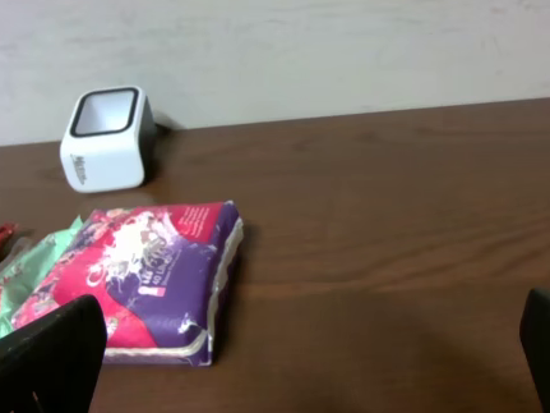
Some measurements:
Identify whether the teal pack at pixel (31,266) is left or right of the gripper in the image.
left
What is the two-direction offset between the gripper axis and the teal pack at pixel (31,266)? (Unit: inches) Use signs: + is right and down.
-7.9, 4.3
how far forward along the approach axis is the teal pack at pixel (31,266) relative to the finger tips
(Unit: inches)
6.8
